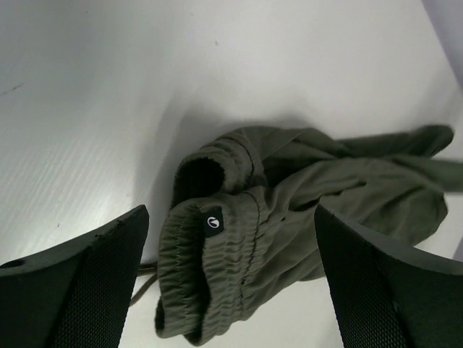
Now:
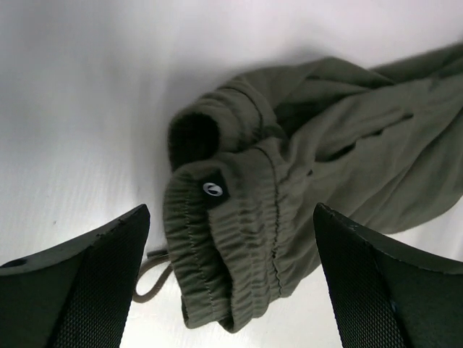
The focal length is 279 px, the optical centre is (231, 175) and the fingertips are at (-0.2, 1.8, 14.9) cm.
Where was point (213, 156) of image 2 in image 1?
[213, 194]
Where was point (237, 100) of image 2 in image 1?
[239, 152]
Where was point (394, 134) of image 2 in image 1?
[349, 196]
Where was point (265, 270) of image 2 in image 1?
[235, 293]
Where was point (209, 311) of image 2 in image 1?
[182, 324]
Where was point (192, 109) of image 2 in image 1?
[205, 154]
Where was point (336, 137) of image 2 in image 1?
[305, 192]
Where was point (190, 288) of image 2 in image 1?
[171, 301]
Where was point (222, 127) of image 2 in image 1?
[227, 174]
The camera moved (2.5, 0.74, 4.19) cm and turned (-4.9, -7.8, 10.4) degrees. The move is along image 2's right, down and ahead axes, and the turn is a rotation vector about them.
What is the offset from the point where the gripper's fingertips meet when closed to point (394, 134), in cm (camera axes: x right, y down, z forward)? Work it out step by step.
Match in image 1: (349, 196)
Lens distortion: small, but the point shifts too little to triangulate reliably
Depth ≈ 27.8 cm
Right of the camera ≈ 16.6 cm
Down from the camera ≈ -4.1 cm
Offset = (right, down, depth) - fingertips = (16.6, -4.1, 27.8) - (-0.2, 1.8, 14.9) = (16.8, -5.9, 12.9) cm
Would closing now pinch that exact spot? no
